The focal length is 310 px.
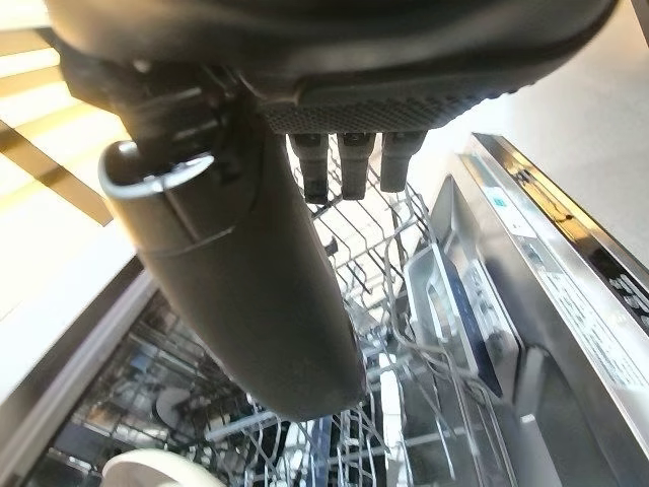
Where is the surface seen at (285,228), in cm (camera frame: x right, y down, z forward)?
(-0.8, -0.5, 6.1)

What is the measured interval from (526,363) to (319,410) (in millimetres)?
200

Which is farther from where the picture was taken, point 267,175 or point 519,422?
point 519,422

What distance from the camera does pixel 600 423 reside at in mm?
165

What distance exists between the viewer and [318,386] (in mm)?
84

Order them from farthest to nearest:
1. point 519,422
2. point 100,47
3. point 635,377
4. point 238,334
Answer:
point 519,422 → point 635,377 → point 238,334 → point 100,47

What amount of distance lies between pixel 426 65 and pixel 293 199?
0.032m

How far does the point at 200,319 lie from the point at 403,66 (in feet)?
0.194

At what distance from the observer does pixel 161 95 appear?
0.145ft

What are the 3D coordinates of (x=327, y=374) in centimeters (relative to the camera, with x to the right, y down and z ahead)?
(0.1, 3.3, 8.3)

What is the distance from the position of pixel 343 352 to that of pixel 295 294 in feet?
0.091

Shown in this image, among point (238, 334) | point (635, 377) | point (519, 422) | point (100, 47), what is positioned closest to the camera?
point (100, 47)

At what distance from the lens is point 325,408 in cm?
9.2

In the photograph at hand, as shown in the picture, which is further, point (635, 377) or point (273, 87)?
point (635, 377)

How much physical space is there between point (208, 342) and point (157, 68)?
0.175 feet

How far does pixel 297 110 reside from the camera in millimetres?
61

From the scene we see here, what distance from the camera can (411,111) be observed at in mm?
64

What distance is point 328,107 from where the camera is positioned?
61 millimetres

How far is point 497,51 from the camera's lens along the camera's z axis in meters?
0.044

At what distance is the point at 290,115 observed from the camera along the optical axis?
0.063m

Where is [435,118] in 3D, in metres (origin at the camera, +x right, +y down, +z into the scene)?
(0.025, -0.030, 0.068)

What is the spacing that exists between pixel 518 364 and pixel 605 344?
6.2 centimetres

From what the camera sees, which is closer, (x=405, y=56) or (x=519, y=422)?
(x=405, y=56)
